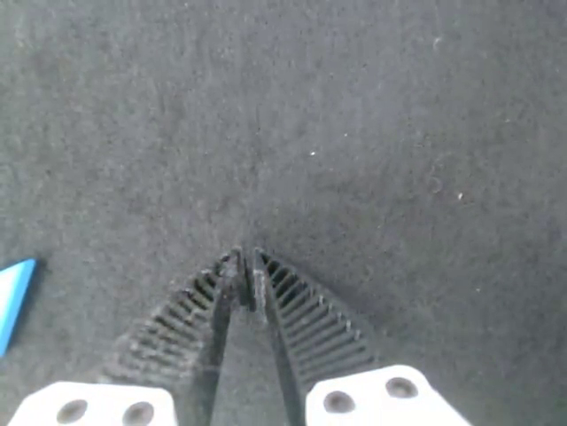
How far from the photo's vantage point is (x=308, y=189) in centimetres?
13.0

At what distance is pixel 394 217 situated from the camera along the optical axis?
0.13 m

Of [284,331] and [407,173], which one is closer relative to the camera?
[284,331]

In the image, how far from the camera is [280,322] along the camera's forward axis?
97 mm

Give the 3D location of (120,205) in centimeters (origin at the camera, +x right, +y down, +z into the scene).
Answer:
(-5.5, -0.3, 12.9)

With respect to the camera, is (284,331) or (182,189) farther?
(182,189)

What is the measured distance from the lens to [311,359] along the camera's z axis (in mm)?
86

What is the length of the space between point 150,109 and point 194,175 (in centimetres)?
2.5

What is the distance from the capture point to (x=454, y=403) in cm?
13.5

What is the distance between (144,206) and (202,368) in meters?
0.06

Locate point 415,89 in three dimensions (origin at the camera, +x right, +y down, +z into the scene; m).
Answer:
(0.040, -0.040, 0.129)

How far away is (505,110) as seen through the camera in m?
0.13

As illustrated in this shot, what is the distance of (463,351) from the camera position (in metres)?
0.14

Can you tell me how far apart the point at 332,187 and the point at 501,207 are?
5.6 cm

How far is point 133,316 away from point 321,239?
0.07 m

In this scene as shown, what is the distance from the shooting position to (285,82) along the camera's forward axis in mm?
128

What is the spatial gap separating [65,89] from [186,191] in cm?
4.9

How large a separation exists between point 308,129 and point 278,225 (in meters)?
0.03

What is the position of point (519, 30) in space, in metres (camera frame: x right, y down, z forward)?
(0.073, -0.058, 0.128)

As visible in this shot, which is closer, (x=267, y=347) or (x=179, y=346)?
(x=179, y=346)

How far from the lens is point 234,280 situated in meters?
0.12
